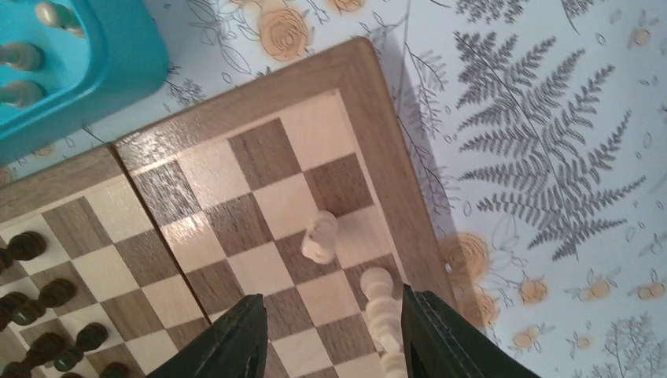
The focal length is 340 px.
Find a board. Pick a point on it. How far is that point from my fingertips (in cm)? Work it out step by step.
Where the fingertips would meet: at (341, 312), depth ~ 9.5 cm
Board: at (285, 150), depth ~ 17.7 cm
Ahead = object depth - fingertip depth = 17.7 - 9.5 = 8.2 cm
Right of the fingertips ~ -2.8 cm
Down from the fingertips ~ -5.6 cm
Distance = sqrt(ahead**2 + right**2 + down**2) = sqrt(8.2**2 + (-2.8)**2 + (-5.6)**2) = 10.3 cm
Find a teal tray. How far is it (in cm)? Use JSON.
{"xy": [105, 68], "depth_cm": 14.2}
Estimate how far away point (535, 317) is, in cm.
23.1
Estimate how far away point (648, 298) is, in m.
0.23
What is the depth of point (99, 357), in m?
0.21
